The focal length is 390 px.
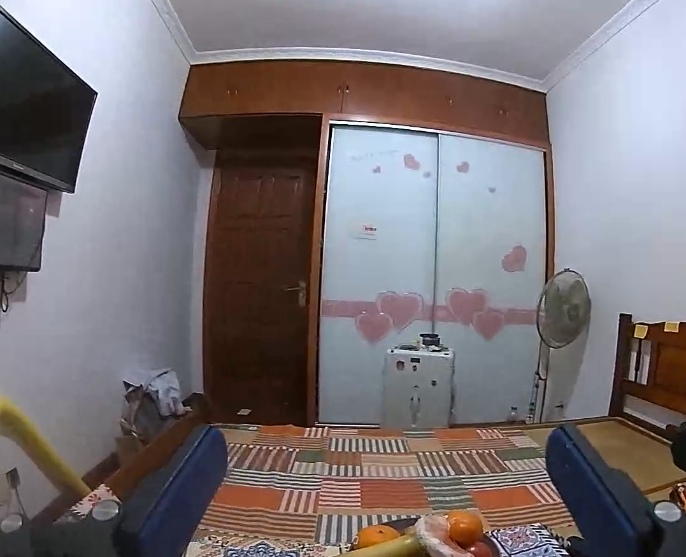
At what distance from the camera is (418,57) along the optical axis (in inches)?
92.74

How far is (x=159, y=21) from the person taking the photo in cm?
176.5

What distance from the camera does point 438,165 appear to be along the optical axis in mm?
2396

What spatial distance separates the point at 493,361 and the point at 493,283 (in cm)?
49.6

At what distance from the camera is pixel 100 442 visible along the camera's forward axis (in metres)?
1.499

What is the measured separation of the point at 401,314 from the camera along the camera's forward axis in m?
2.347

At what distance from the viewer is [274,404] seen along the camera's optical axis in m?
2.868

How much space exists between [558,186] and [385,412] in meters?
1.824

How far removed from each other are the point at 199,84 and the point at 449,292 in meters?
2.224

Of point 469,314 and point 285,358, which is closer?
point 469,314

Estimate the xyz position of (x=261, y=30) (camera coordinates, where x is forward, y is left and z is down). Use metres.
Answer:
(2.141, 0.569, -1.613)

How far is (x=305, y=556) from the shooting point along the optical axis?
1.405ft

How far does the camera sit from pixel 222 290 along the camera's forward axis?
294.1 centimetres

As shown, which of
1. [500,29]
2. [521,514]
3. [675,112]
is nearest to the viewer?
[521,514]

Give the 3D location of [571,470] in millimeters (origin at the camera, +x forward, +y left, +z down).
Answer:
(81, -59, 50)

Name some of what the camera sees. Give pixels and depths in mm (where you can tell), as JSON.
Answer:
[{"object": "peeled citrus", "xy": [441, 543], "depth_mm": 359}, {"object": "yellow foam tube", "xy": [37, 444]}, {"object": "fan", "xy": [564, 307], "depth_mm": 1808}, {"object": "small white appliance", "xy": [419, 386], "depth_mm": 1935}]

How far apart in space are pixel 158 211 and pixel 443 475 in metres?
2.164

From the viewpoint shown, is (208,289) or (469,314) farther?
(208,289)
